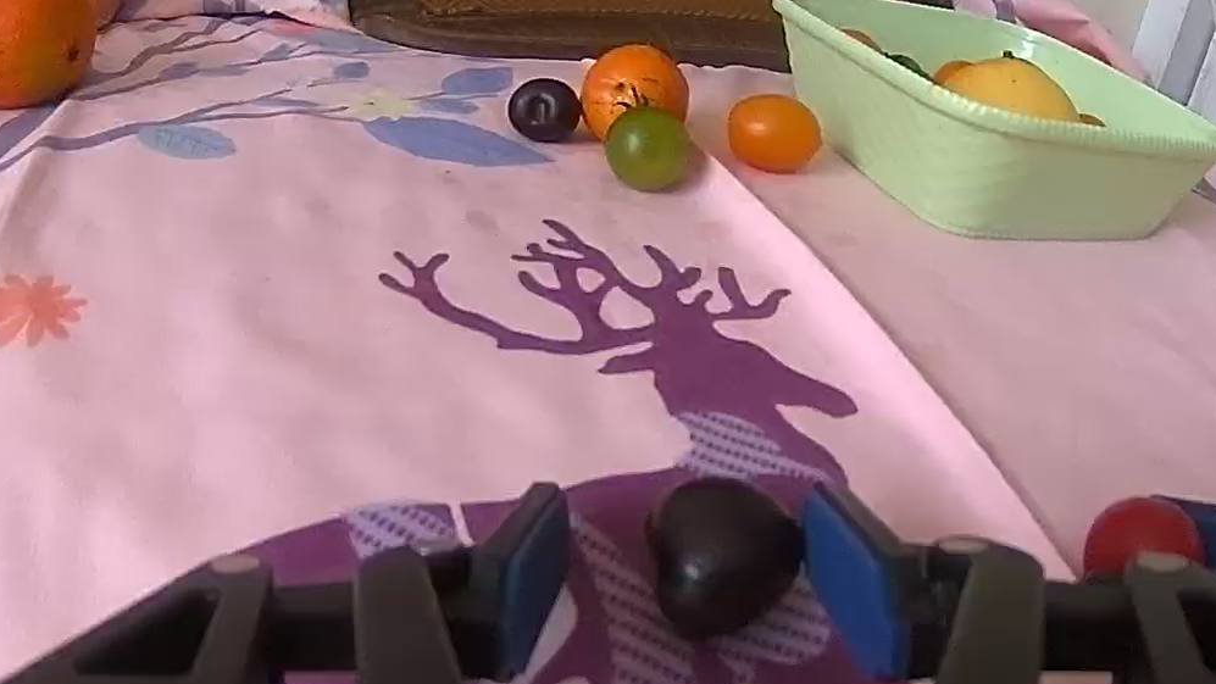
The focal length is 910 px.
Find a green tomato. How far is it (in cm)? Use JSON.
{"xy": [651, 150], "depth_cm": 29.6}
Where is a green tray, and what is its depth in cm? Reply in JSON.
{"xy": [970, 166], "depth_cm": 30.6}
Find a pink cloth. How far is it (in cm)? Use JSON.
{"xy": [279, 293], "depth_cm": 21.8}
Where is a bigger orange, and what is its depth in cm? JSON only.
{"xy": [15, 17], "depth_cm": 25.8}
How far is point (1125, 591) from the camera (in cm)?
9.1
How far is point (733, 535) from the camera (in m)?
0.14
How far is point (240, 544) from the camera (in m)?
0.15
